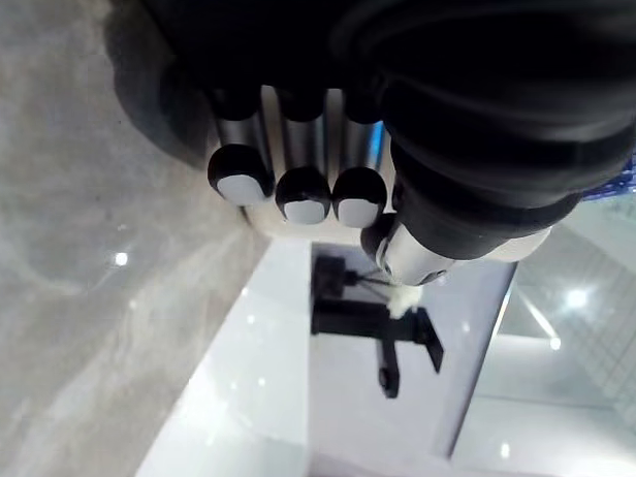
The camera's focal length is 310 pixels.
For this image, is the camera closer to the spot at pixel (74, 274) or not, when compared with the spot at pixel (194, 193)? Answer yes or no.

Yes.

distance camera the spot at pixel (119, 223)

About 4.3 in.

Estimate, in the real 3D scene, the distance from the spot at pixel (457, 245) to the spot at pixel (74, 274).

About 4.5 in.

